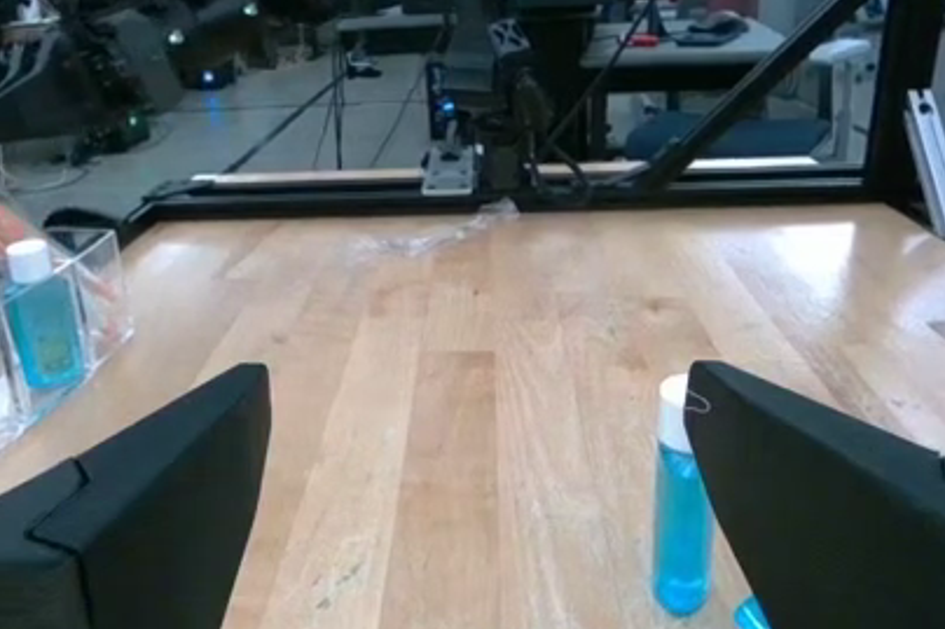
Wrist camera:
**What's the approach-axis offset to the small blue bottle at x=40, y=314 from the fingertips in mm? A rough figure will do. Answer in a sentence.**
Along the tool axis, the small blue bottle at x=40, y=314 sits beyond the tool tip by 302 mm.

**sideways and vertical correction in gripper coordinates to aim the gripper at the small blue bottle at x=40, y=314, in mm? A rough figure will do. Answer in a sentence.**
Aligning the claw with the small blue bottle at x=40, y=314 in gripper coordinates takes 222 mm to the left and 126 mm down.

